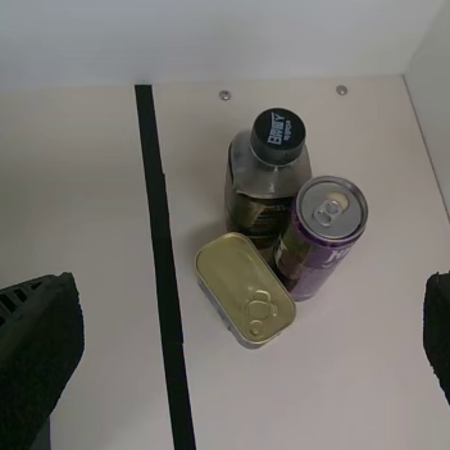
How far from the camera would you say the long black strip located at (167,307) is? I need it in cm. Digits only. 47.2
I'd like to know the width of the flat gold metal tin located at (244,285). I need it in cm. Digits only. 5.8
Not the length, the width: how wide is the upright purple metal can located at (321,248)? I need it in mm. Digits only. 46
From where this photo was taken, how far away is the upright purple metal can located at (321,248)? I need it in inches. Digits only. 14.5
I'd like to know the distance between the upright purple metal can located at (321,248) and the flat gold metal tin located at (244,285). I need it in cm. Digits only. 10.2
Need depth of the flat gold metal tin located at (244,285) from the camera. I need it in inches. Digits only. 17.4
